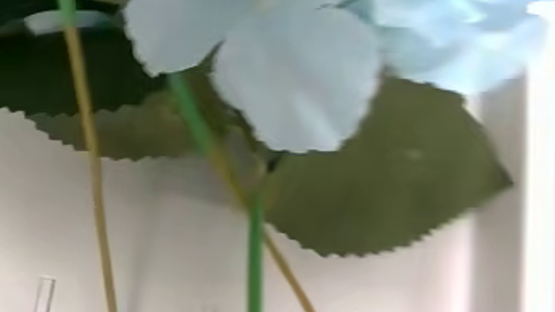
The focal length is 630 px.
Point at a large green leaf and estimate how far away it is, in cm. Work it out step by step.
Position in the image: (412, 163)
Endpoints: (288, 234), (472, 118)
Size in pixels = √((472 - 288)² + (234 - 118)²) = 218 px
True size ≈ 8.9 cm
Distance from the camera = focal length × true size / size in pixels = 630 × 8.9 / 218 = 25.7 cm
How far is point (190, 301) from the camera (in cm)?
23.1
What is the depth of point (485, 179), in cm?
25.2
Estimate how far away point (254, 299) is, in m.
0.23
